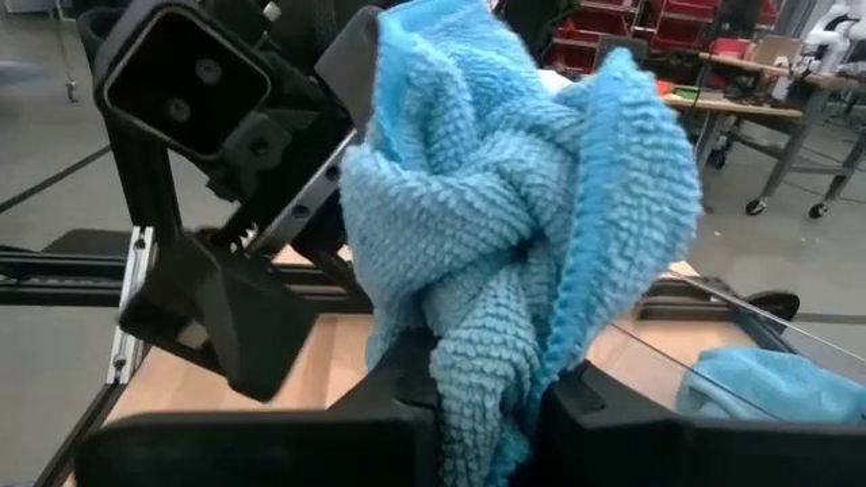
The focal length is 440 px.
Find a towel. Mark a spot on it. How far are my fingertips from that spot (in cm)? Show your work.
Where the fingertips would meet: at (477, 320), depth ≈ 10.9 cm
Towel: at (521, 188), depth ≈ 8.0 cm
Ahead = object depth - fingertip depth = 8.0 - 10.9 = -2.9 cm
Right of the fingertips ≈ 0.5 cm
Down from the fingertips ≈ -2.9 cm
Total distance = sqrt(ahead^2 + right^2 + down^2) = sqrt((-2.9)^2 + 0.5^2 + (-2.9)^2) = 4.1 cm
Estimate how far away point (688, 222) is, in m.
0.077
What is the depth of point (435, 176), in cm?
8.5
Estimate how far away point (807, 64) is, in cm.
271.1
